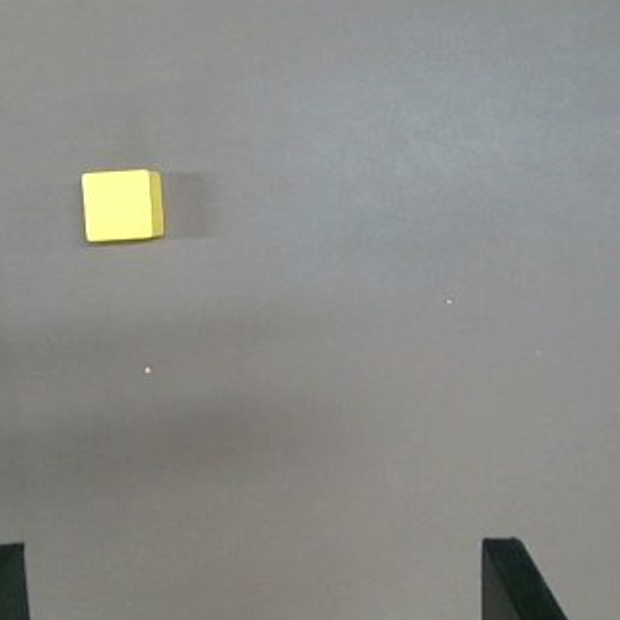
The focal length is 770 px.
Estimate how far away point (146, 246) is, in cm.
61.2
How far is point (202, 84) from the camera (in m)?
0.601
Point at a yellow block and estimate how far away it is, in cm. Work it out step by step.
Position in the image: (122, 200)
Edges: (83, 208), (163, 203)
Size in pixels = √((163 − 83)² + (208 − 203)²) = 80 px
True size ≈ 5.7 cm
Distance = focal length × true size ÷ size in pixels = 770 × 5.7 ÷ 80 = 54.9 cm
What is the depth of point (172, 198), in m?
0.609
